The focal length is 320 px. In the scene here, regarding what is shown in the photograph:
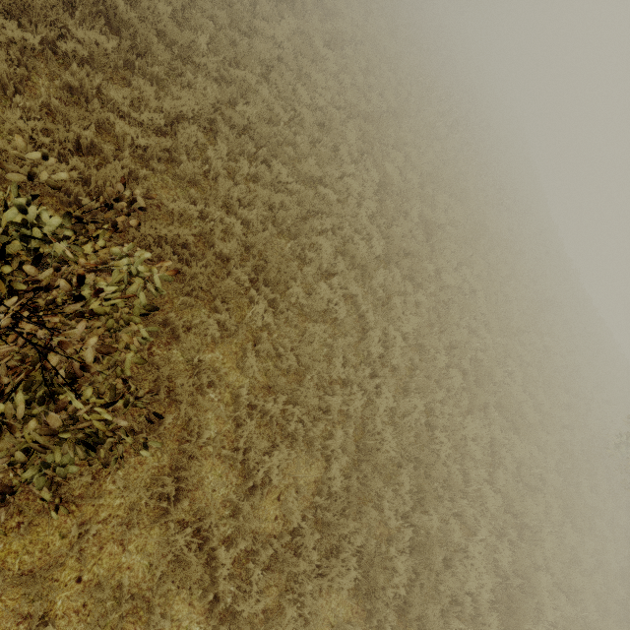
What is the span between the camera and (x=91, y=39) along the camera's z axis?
523cm

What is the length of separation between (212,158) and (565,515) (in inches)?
572

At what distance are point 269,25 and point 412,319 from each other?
10.1 m

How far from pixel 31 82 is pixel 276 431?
6.73 meters

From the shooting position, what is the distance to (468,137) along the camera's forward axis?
21.9 m

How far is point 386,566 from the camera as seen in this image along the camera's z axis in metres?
5.68

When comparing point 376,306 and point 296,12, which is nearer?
point 376,306

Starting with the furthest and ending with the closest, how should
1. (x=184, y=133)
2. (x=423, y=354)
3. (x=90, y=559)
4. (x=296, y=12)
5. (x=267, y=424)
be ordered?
(x=296, y=12)
(x=423, y=354)
(x=184, y=133)
(x=267, y=424)
(x=90, y=559)

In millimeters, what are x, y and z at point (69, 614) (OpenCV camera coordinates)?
(-2476, 3022, 3176)

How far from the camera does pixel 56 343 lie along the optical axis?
5.96ft

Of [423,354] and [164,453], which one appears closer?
[164,453]

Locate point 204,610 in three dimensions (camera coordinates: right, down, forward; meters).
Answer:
(-1.35, 3.62, 3.85)

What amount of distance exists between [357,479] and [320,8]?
17.8m

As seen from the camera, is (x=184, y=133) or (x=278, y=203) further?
(x=278, y=203)

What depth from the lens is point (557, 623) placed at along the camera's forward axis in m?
7.81

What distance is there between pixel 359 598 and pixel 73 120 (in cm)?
874

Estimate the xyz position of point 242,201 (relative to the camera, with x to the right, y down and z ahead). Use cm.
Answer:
(-149, -234, 647)

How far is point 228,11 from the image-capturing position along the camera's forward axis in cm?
827

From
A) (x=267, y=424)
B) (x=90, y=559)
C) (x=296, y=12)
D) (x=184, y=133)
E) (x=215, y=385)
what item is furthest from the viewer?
(x=296, y=12)

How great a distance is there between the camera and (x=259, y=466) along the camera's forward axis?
4430 mm

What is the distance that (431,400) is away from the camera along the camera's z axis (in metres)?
8.24
